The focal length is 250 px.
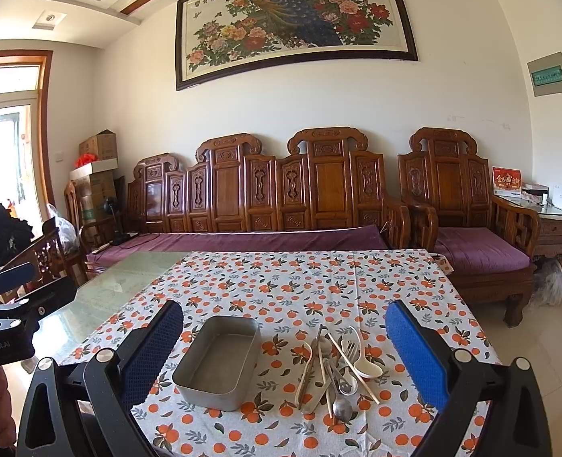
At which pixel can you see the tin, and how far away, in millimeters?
(218, 361), 442 millimeters

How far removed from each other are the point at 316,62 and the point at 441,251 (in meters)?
1.396

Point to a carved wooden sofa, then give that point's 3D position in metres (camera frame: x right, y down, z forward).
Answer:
(266,204), at (-0.095, -0.156, 1.638)

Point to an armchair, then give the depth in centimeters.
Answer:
(467,225), 129.1 centimeters

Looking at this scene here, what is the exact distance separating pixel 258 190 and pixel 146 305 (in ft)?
3.736

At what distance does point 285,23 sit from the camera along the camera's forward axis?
4.333ft

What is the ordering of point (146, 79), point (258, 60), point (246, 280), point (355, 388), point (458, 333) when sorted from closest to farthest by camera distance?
point (355, 388) < point (458, 333) < point (246, 280) < point (258, 60) < point (146, 79)

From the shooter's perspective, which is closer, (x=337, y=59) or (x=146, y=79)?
(x=337, y=59)

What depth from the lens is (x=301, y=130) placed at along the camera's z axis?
153.0 centimetres

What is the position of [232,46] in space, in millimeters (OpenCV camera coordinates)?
(-362, -1354, 1458)

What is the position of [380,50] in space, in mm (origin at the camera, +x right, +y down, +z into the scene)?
(660, -1199, 1249)

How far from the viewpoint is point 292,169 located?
1.590 m

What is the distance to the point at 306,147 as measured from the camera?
5.090ft

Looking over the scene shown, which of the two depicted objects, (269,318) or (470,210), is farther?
(470,210)

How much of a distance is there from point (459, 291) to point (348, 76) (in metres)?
1.432

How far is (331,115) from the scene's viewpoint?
1.490 meters

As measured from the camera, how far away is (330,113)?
4.882ft

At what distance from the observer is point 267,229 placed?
5.413 feet

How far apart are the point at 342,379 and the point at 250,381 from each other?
0.167m

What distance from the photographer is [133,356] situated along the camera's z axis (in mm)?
69
